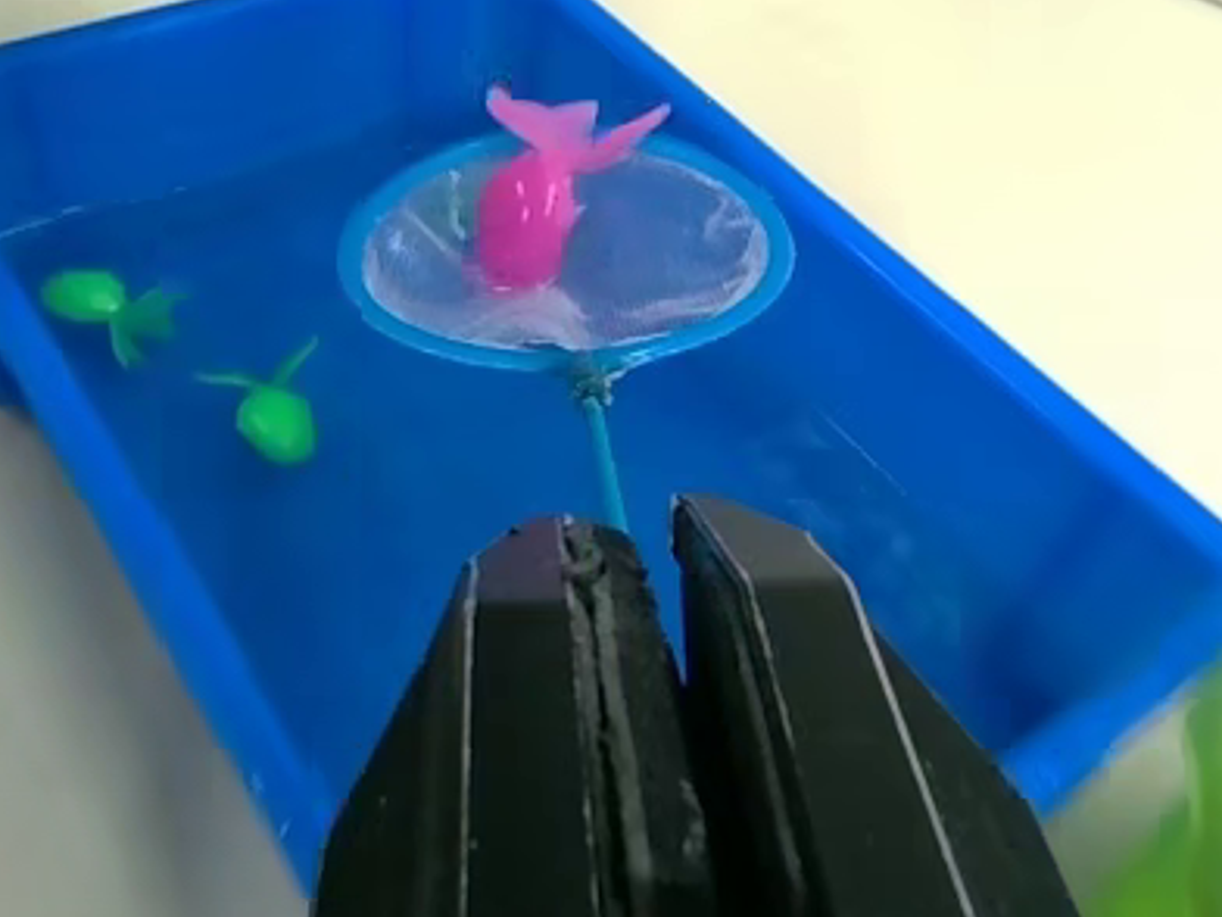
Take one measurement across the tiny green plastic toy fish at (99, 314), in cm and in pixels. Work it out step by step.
Real size ~ 3.4 cm
Edges: (42, 296), (170, 336)
Apparent size = sqrt((170 - 42)**2 + (336 - 296)**2) = 134 px
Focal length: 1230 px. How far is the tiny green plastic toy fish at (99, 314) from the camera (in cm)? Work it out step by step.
Depth = focal length * real size / apparent size = 1230 * 3.4 / 134 = 31.2 cm
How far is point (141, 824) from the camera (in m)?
0.257
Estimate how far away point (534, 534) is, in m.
0.082
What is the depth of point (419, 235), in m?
0.217
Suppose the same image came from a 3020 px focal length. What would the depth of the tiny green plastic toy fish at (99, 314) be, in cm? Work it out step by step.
Depth = focal length * real size / apparent size = 3020 * 3.4 / 134 = 76.6 cm
